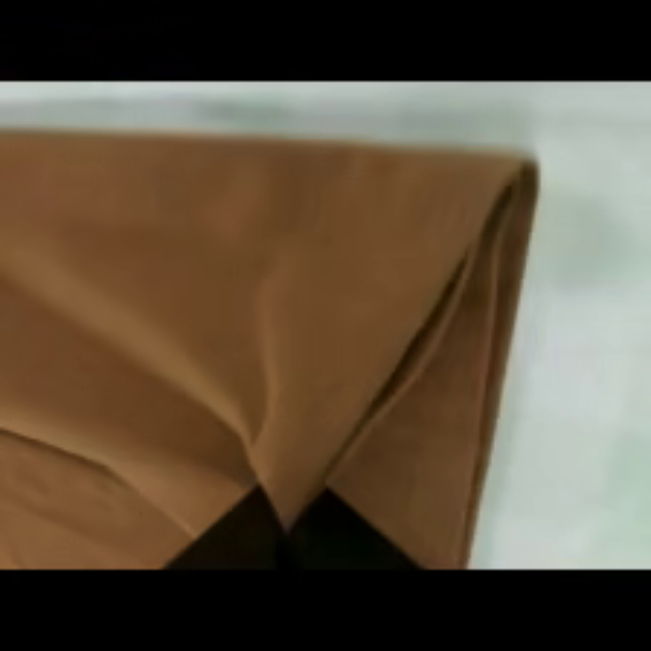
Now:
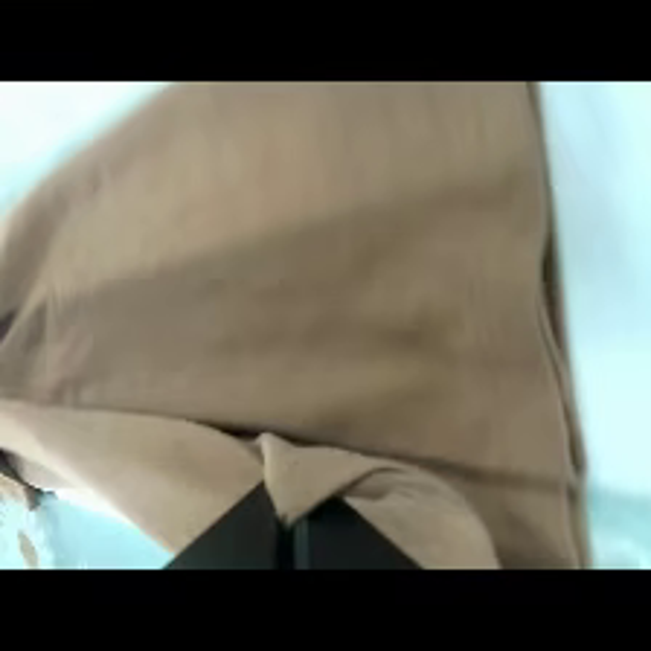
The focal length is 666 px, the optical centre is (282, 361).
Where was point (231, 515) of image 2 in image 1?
on the gripper
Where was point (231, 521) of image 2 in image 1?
on the gripper
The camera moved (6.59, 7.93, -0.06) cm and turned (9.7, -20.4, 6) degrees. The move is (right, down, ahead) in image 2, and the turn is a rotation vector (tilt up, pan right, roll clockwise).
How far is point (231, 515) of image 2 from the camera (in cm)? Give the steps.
In image 1: it moves with the camera, so can't triangulate
Depth ≈ 15.8 cm
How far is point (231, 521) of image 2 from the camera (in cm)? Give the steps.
In image 1: it moves with the camera, so can't triangulate
Depth ≈ 15.5 cm
